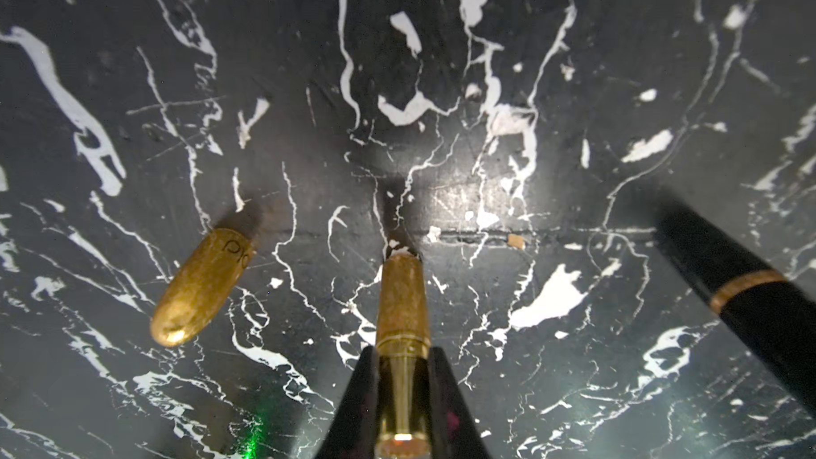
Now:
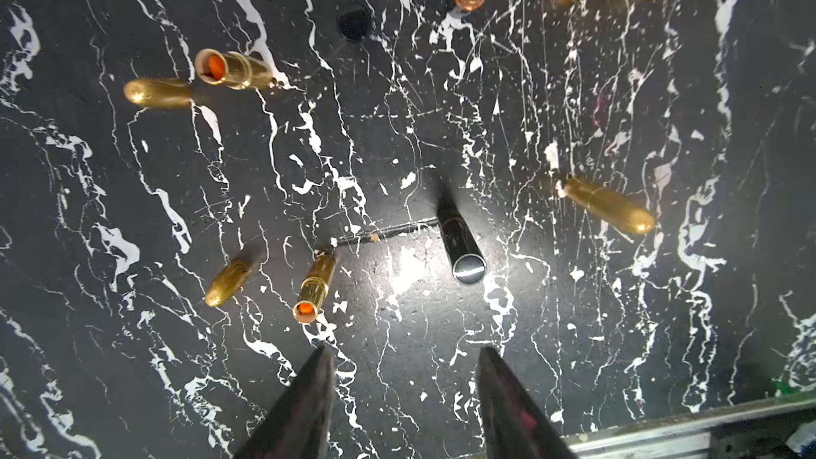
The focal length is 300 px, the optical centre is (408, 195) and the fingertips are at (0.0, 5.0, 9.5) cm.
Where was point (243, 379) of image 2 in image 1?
[229, 384]
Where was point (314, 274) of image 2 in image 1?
[408, 327]
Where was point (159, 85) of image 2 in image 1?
out of view
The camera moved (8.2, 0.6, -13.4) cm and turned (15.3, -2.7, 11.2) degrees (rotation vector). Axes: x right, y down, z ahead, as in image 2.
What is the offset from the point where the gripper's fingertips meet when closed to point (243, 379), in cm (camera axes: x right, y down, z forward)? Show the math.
Match in image 1: (229, 384)
Lens distortion: small
Without the rotation = (229, 384) rotated by (-15.3, 2.7, -11.2) degrees = (261, 556)
Parallax in y = 556 - 379 = 177 px
Pixels from centre = 556 - 195 = 361 px
Depth = (focal length × move down - pixels from centre × move ahead) / parallax = (300 × 0.6 - 361 × (-13.4)) / 177 = (180 - (-4837.4)) / 177 = 5017.4 / 177 = 28.3 cm
Right of the camera ≈ -15.5 cm
Down from the camera ≈ 16.3 cm
From the fingertips = (right, down, depth) - fingertips = (-15.5, 16.3, 28.3) - (0.0, 5.0, 9.5) = (-15.5, 11.3, 18.8) cm
Between the fingers? no
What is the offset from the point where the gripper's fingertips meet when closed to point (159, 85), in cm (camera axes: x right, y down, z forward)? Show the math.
Match in image 1: out of view, so can't triangulate
Estimated depth ≈ 18.6 cm
Right of the camera ≈ -15.5 cm
Down from the camera ≈ -6.4 cm
From the fingertips = (right, down, depth) - fingertips = (-15.5, -6.4, 18.6) - (0.0, 5.0, 9.5) = (-15.5, -11.4, 9.1) cm
Between the fingers? no
